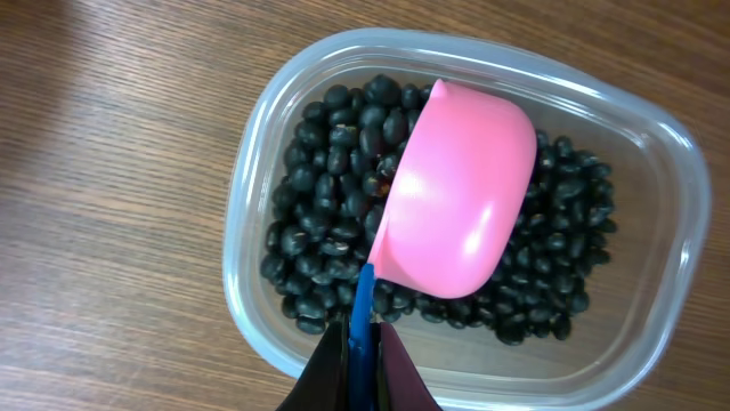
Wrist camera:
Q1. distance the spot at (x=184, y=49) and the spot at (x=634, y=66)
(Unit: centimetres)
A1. ~23.1 centimetres

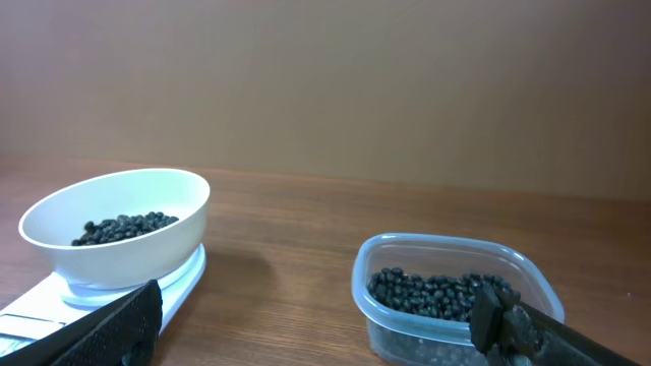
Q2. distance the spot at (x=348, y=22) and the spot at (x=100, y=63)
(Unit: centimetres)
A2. ~47.8 centimetres

